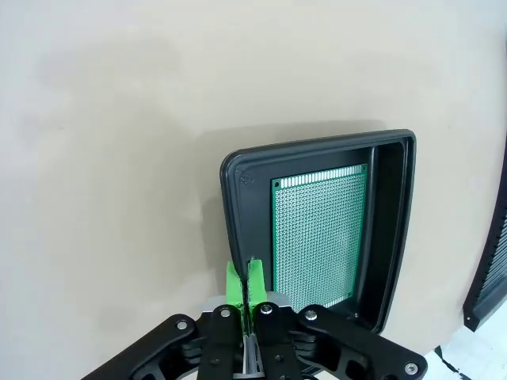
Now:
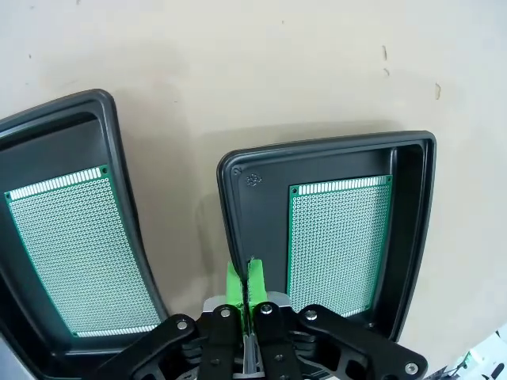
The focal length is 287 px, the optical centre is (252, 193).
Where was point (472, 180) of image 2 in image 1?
[118, 246]
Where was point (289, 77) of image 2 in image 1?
out of view
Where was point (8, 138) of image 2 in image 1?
out of view
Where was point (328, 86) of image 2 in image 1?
out of view
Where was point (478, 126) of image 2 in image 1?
[98, 160]
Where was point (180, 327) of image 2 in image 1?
on the gripper
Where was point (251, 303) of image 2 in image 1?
on the gripper
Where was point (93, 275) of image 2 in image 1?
out of view
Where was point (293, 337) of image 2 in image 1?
on the gripper
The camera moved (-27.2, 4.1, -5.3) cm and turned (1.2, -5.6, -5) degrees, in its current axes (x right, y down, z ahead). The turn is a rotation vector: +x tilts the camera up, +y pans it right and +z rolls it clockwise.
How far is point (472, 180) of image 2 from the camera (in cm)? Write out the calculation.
Match in image 1: (118, 246)
Lens distortion: too large to triangulate
Depth: about 21.3 cm
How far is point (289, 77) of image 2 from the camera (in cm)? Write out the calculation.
Match in image 1: out of view, so can't triangulate
Depth: about 15.2 cm
